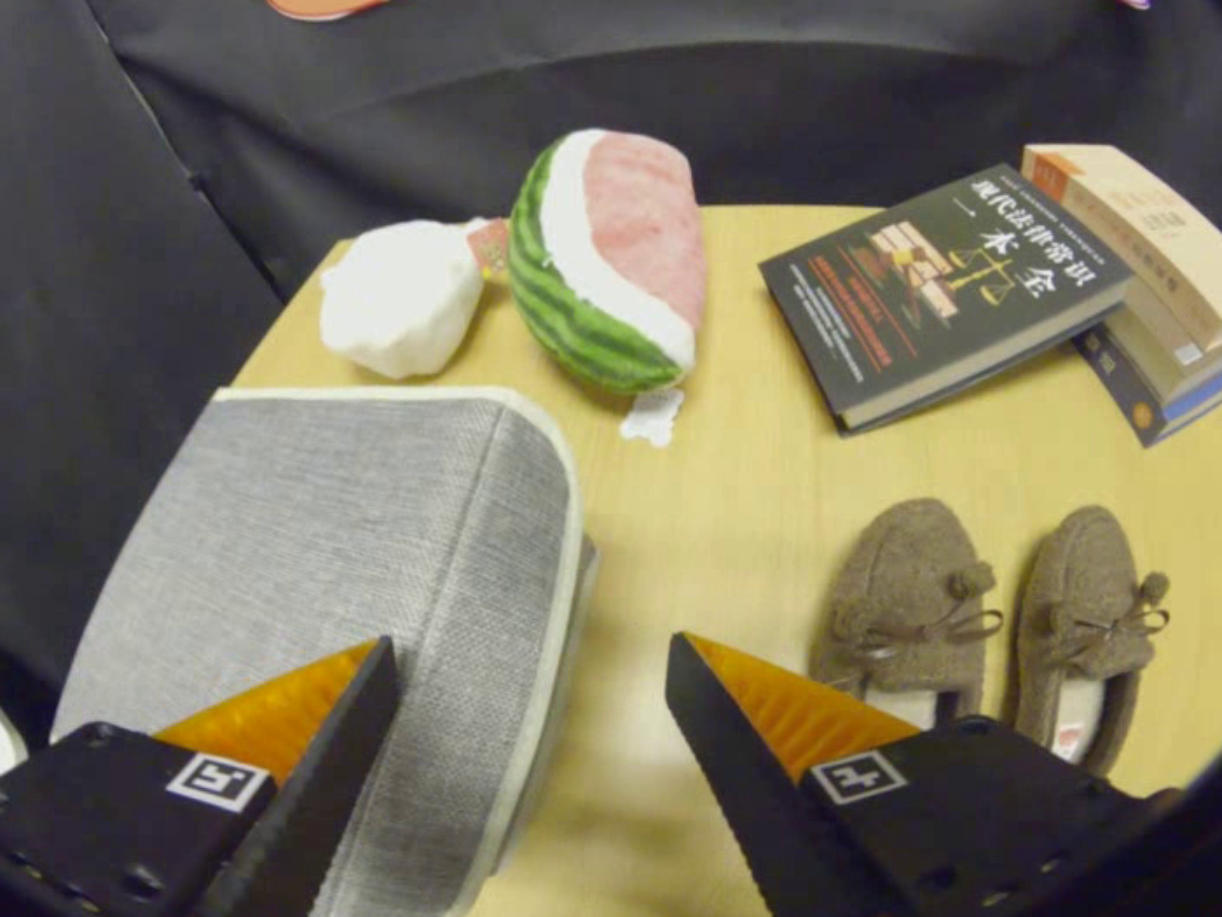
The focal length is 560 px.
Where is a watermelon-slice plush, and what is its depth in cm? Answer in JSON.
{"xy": [610, 254], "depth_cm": 36.0}
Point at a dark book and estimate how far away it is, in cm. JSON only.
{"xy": [967, 276], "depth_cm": 30.3}
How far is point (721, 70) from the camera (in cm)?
49.9
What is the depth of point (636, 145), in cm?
45.0
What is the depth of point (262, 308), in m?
0.94
